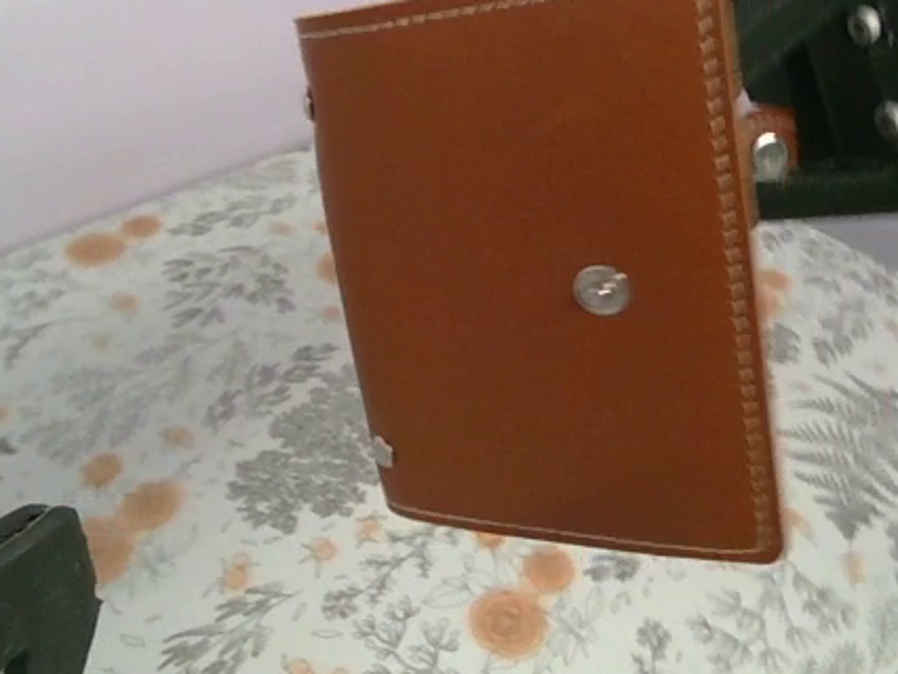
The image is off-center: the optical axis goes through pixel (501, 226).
**Question:** From the spot where the gripper fingertips meet, where is the silver snap stud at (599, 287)? I want three numbers in metres, along the camera axes x forward, y left, z up.
**Answer:** (0.055, -0.014, 0.025)

**Question:** Please determine the vector pointing from the gripper's fingertips to the leather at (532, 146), with components in metres along the camera axes (x forward, y left, z up).
**Answer:** (0.051, -0.003, 0.047)

